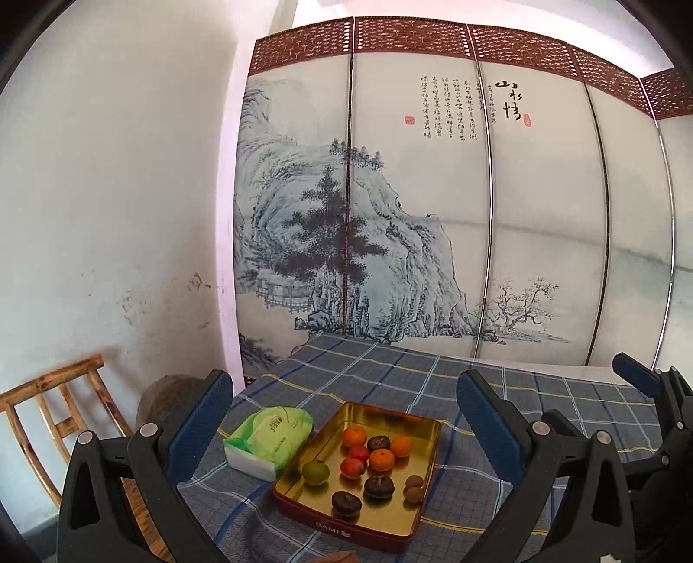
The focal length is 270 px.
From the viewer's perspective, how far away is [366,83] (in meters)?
0.769

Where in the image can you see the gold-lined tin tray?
[416, 511]

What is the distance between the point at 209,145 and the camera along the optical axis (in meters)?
0.899

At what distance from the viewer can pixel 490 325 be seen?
2.737 feet

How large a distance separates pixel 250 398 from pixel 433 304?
0.655 meters

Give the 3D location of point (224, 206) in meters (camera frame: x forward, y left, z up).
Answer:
(1.012, 0.515, 0.373)

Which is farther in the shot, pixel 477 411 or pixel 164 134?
pixel 164 134

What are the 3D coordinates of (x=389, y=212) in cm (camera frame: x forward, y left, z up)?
(85.8, -14.9, 27.1)

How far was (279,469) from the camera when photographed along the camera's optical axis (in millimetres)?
293

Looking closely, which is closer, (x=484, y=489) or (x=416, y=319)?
(x=484, y=489)

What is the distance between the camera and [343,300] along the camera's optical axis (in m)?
0.963

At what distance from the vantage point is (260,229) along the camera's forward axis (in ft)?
3.251

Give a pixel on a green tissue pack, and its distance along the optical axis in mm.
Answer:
(271, 435), 330 mm

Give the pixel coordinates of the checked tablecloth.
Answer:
(498, 390)

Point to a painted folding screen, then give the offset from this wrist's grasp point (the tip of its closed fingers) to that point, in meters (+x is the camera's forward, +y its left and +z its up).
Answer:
(433, 217), offset (0.693, -0.295, 0.288)

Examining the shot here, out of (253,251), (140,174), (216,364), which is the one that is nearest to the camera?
(140,174)

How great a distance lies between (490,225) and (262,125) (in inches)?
37.60

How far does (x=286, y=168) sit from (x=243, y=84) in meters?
0.544

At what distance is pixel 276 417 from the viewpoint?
0.365 metres

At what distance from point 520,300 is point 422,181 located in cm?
52.9

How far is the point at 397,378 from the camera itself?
63.5cm
